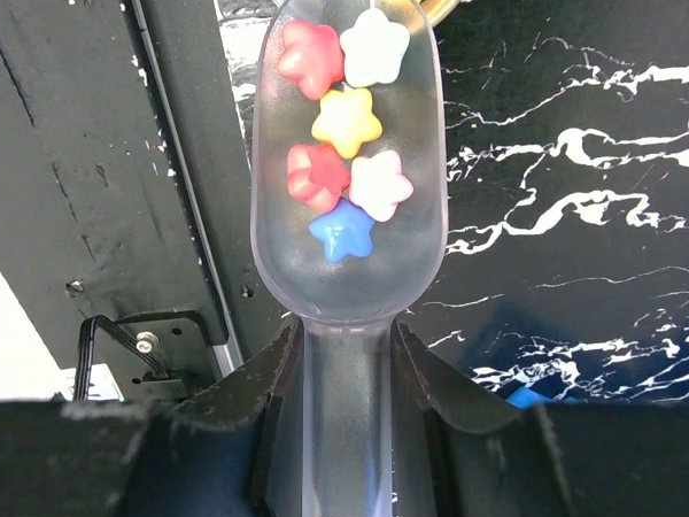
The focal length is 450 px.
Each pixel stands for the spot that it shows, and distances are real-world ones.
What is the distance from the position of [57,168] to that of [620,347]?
1.273 ft

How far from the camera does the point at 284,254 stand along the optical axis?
5.30 inches

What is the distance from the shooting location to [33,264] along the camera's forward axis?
0.877 ft

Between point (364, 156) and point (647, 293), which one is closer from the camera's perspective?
point (364, 156)

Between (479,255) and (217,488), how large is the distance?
0.826 ft

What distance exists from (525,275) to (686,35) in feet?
0.50

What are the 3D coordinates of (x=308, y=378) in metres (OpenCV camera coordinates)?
(-0.011, 0.035, 0.131)

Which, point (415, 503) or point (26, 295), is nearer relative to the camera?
point (415, 503)

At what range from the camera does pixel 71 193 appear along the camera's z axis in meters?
0.25

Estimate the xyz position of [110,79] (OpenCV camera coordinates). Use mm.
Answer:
(-114, -87, 220)

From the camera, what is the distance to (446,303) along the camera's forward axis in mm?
302

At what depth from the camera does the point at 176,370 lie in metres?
0.31

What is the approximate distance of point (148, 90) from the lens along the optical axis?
225mm

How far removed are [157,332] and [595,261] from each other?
0.29 metres

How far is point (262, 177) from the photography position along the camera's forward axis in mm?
135

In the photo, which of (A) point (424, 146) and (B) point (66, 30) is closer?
(A) point (424, 146)

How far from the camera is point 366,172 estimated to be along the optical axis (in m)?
0.13

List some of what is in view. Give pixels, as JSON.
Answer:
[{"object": "clear plastic scoop", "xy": [346, 269]}]
